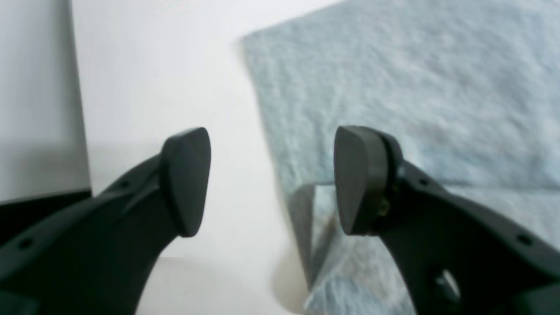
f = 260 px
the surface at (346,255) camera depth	214 mm
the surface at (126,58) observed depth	313 mm
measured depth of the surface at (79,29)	337 mm
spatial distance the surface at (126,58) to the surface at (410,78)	320 mm
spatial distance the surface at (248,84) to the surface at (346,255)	187 mm
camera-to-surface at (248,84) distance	262 mm
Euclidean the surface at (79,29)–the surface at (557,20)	503 mm
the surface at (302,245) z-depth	247 mm
